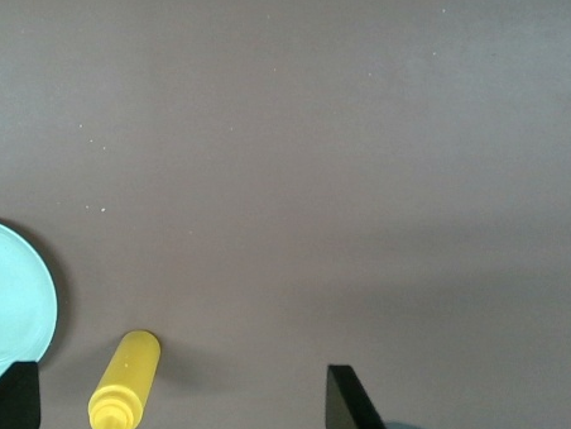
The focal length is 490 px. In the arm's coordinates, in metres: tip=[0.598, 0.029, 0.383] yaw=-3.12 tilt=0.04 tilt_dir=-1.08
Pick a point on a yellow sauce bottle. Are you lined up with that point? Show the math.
Yellow sauce bottle: at (118, 403)
Spot straight below the gripper: (214, 224)
Gap right in the image ≈ -0.082 m
Gap up in the image ≈ -0.135 m
Image right, in the arm's axes = (cos(yaw), sin(yaw)) = (cos(-3.12), sin(-3.12)) = (-1.000, -0.022)
Image up, in the arm's axes = (-sin(yaw), cos(yaw)) = (0.022, -1.000)
Move = gap right · image right + gap up · image up = -0.082 · (-1.000, -0.022) + (-0.135) · (0.022, -1.000) = (0.079, 0.137) m
Goal = tip + move = (0.598, 0.029) + (0.079, 0.137) = (0.677, 0.166) m
Length of the move = √(0.079² + 0.137²) = 0.158 m
Lined up (within 0.02 m)? 0.158 ≥ 0.02, so no
